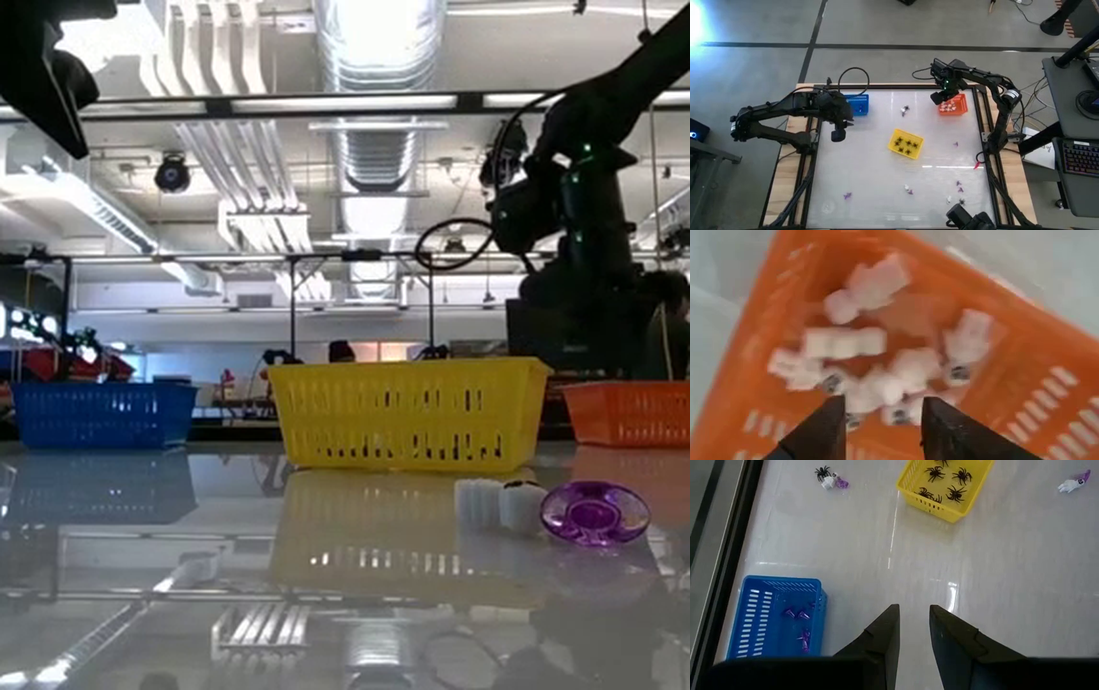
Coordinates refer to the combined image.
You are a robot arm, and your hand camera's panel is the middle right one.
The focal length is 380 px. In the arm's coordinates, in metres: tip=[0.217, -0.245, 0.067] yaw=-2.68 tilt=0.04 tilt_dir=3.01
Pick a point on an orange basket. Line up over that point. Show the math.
Orange basket: at (1072, 420)
Where the gripper would land: (876, 351)
Error right in the picture ≈ 0.086 m
Error up in the picture ≈ -0.031 m
Picture right, in the arm's axes = (cos(yaw), sin(yaw)) = (cos(-2.68), sin(-2.68)) = (-0.895, -0.445)
Picture up, in the arm's axes = (-sin(yaw), cos(yaw)) = (0.445, -0.895)
Move = error right × picture right + error up × picture up = 0.086 × (-0.895, -0.445) + (-0.031) × (0.445, -0.895) = (-0.091, -0.011) m
Target = tip + move = (0.217, -0.245) + (-0.091, -0.011) = (0.126, -0.256) m
Length of the move = √((-0.091)² + (-0.011)²) = 0.092 m
Lined up already (within 0.02 m)? 0.092 ≥ 0.02, so no
